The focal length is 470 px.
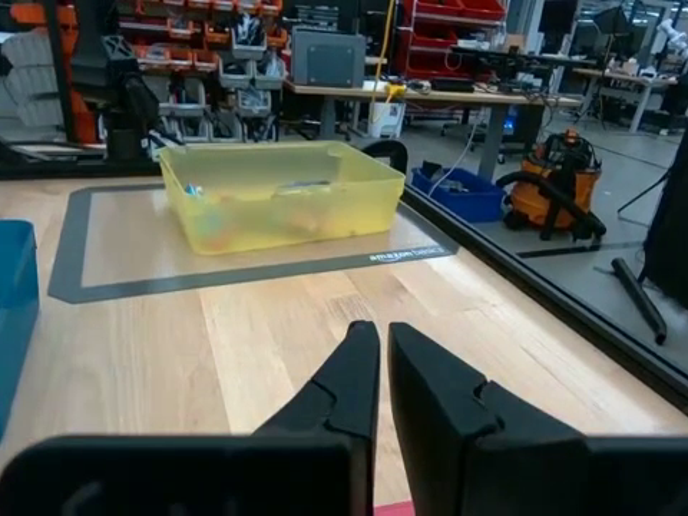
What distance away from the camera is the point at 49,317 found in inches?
14.08

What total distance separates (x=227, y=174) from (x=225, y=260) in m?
0.201

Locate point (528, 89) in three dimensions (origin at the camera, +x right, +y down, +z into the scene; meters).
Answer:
(1.224, -1.121, 3.094)

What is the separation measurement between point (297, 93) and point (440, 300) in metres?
2.190

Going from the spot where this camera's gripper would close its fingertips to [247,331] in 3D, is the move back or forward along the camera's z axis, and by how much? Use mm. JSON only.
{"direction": "forward", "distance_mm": 258}

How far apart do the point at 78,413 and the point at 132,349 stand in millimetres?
64

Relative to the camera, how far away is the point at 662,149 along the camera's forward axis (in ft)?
15.837

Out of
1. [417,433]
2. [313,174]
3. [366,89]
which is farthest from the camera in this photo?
[366,89]

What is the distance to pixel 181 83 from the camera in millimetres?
2196

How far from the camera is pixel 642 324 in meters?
2.030

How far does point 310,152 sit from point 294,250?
0.715 ft

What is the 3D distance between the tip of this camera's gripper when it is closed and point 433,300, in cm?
33.6

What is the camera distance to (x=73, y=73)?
1.955ft

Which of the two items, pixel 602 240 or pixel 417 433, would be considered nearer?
pixel 417 433

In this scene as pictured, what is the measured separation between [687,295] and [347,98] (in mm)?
1891

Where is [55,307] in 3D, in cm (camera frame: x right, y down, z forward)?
(-23.5, 4.0, 37.1)

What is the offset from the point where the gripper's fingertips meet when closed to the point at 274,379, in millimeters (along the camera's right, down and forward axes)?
(-57, 65, 213)

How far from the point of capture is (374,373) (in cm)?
7.8

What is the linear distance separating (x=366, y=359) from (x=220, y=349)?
0.933 feet

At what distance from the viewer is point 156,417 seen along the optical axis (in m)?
0.281

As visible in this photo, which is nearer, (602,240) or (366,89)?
(366,89)

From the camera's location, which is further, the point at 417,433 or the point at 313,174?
the point at 313,174

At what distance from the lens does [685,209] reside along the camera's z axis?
2.171 metres

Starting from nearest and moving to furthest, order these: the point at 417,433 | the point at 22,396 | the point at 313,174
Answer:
the point at 417,433, the point at 22,396, the point at 313,174

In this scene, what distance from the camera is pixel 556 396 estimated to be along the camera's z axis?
33.3 centimetres

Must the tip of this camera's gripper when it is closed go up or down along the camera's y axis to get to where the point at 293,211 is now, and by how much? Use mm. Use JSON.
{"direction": "up", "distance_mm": 68}

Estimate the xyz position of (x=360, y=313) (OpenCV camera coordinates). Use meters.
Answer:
(0.014, 0.048, 0.405)
